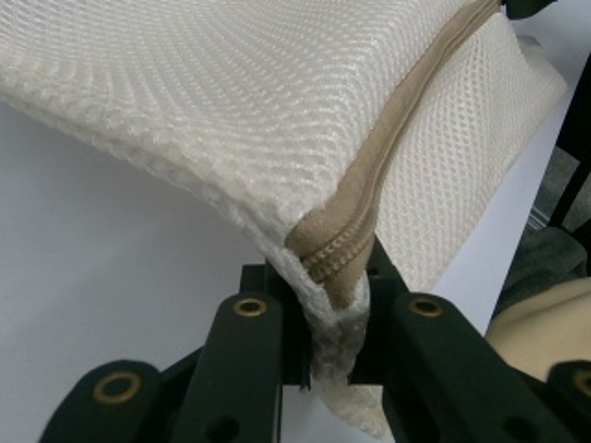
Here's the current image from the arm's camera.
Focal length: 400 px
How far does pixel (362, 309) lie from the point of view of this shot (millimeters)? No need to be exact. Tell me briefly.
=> Pixel (362, 309) sits about 76 millimeters away.
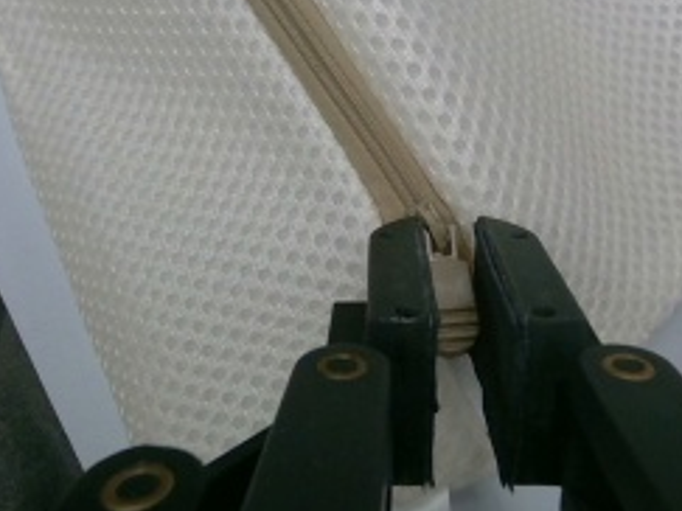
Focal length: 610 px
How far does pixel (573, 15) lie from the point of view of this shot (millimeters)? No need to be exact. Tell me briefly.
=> Pixel (573, 15) sits about 133 millimeters away.
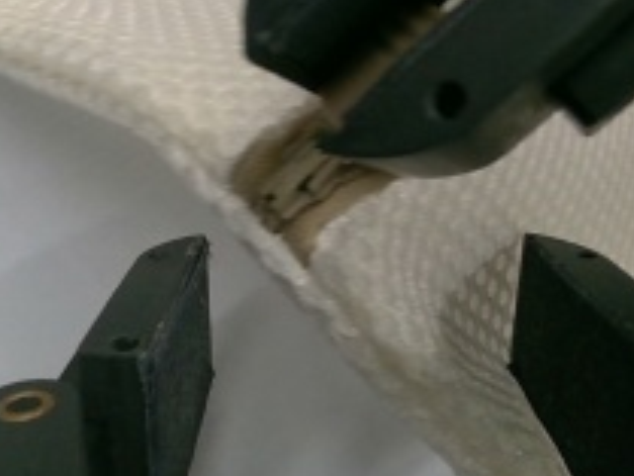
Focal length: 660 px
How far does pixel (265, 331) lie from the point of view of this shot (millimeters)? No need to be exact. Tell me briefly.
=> Pixel (265, 331) sits about 134 millimeters away.
